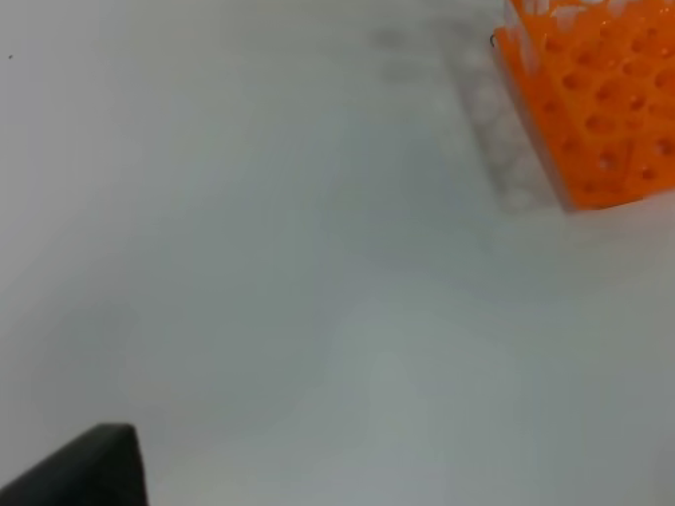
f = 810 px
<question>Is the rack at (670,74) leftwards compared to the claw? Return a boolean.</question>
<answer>false</answer>
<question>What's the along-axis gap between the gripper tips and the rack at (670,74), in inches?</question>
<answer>The approach-axis offset between the TCP and the rack at (670,74) is 13.0 inches.</answer>
